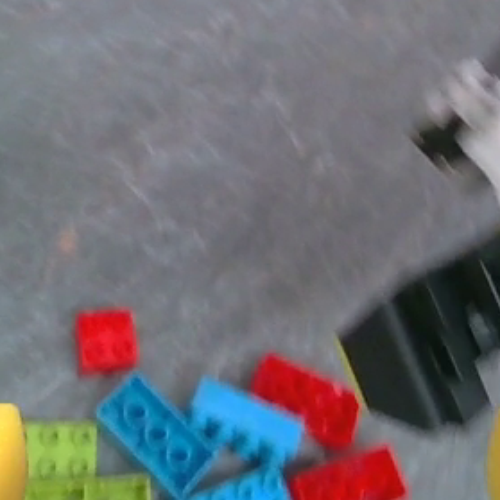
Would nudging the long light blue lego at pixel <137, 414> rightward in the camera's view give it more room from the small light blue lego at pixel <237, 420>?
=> no
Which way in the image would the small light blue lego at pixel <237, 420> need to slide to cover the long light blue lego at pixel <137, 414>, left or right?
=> left
